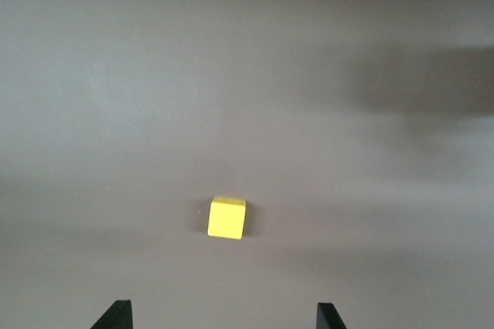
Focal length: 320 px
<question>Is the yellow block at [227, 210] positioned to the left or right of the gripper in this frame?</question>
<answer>Left.</answer>
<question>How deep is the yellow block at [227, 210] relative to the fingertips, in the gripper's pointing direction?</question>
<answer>285 millimetres.</answer>
